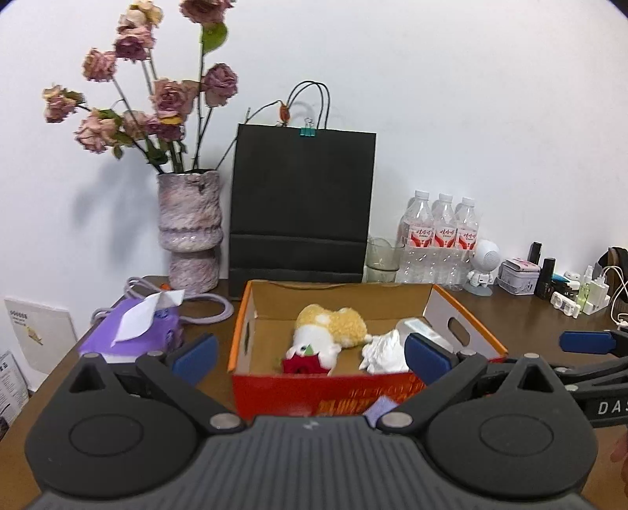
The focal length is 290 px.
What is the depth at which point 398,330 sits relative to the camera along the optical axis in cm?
38.6

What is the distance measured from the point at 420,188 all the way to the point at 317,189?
27.1 centimetres

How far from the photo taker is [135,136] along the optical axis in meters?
0.428

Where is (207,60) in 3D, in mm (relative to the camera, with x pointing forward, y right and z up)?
(499, -228, 445)

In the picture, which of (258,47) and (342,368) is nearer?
(342,368)

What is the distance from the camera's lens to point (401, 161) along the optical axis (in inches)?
23.75

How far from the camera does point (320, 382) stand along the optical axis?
0.267 m

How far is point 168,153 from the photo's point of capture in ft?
1.491

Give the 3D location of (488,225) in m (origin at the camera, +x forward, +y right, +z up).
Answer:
(0.665, 0.462, 0.101)

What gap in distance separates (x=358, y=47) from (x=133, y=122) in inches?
19.26

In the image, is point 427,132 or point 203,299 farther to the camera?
point 427,132

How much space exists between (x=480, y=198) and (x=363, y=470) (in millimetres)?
754

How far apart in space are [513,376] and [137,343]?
1.088 ft

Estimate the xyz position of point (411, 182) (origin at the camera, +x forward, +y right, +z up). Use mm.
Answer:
(621, 225, 185)

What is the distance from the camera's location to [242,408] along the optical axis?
27.6cm

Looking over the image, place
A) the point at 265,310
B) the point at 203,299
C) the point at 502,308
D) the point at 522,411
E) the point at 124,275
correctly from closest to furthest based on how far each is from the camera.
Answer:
the point at 522,411 → the point at 265,310 → the point at 203,299 → the point at 502,308 → the point at 124,275

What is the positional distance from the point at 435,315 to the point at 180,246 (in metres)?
0.478

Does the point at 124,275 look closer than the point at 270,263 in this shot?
No

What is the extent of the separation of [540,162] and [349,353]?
75.6cm

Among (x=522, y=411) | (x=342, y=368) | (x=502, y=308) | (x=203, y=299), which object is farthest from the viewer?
(x=502, y=308)

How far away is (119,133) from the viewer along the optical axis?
0.378 metres

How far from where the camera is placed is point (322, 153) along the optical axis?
1.620 feet

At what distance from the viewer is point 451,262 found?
639mm
